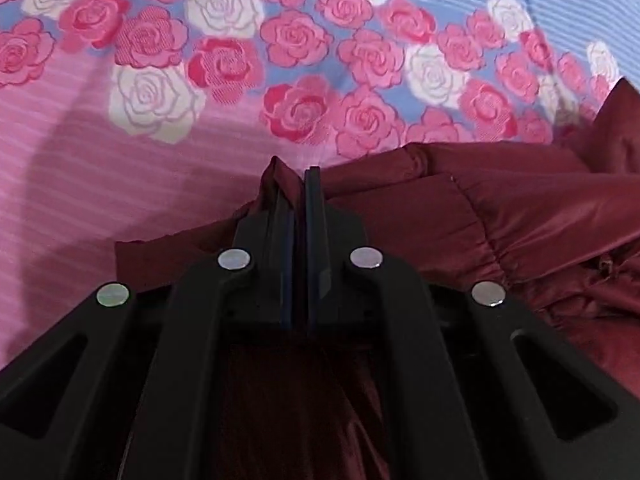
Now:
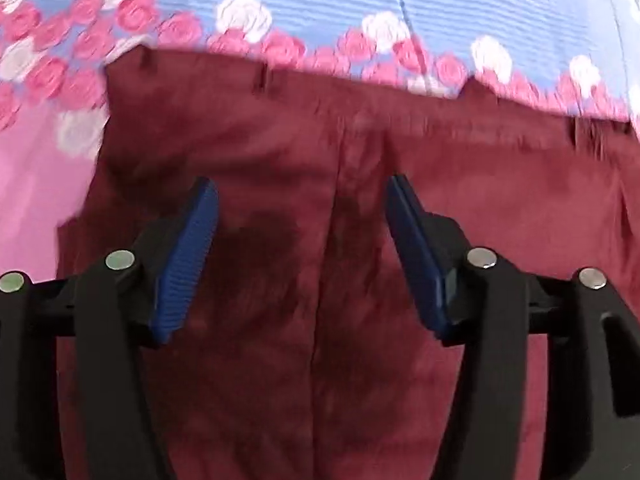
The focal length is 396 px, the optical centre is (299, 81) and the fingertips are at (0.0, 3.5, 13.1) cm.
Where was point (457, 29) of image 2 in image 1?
[575, 28]
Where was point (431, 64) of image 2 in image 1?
[555, 62]
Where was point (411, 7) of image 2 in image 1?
out of view
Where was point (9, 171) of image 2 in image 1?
[30, 143]
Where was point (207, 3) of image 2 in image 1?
out of view
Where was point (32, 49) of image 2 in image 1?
out of view
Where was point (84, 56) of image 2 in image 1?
out of view
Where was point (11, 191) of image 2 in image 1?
[33, 170]
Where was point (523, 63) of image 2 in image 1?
[628, 74]
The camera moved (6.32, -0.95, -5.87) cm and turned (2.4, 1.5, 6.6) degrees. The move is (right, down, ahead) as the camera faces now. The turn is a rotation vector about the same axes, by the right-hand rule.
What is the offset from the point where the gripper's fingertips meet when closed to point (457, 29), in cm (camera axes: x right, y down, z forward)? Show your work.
Same point in image 1: (575, 28)
Lens distortion: too large to triangulate
Depth by eye ≈ 30.6 cm
Right of the camera ≈ 13.0 cm
Down from the camera ≈ -4.4 cm
Offset = (right, down, depth) - fingertips = (13.0, -4.4, 30.6) - (0.0, 3.5, 13.1) = (13.0, -7.9, 17.5) cm
Between the fingers? no
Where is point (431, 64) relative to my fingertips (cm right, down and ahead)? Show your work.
Same point in image 1: (555, 62)
Lens distortion: too large to triangulate
Depth by eye ≈ 28.7 cm
Right of the camera ≈ 10.0 cm
Down from the camera ≈ -1.3 cm
Offset = (right, down, depth) - fingertips = (10.0, -1.3, 28.7) - (0.0, 3.5, 13.1) = (10.0, -4.8, 15.6) cm
Between the fingers? no
